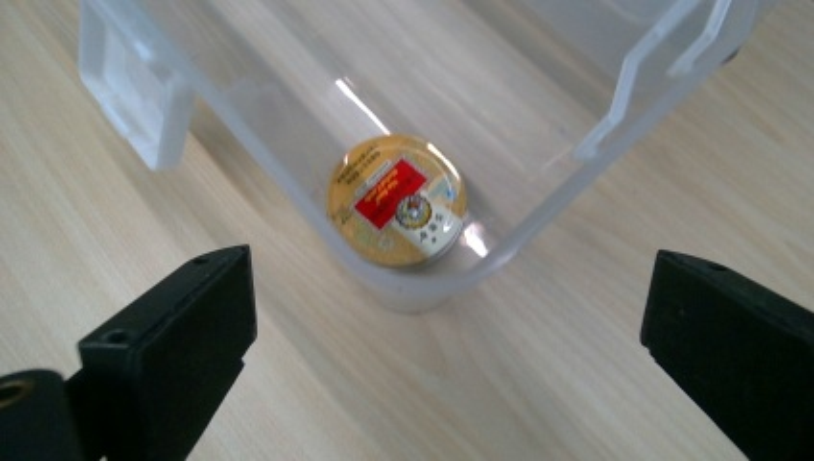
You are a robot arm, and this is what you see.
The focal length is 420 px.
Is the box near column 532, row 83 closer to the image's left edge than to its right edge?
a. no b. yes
a

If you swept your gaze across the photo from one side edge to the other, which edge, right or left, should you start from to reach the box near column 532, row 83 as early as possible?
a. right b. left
a

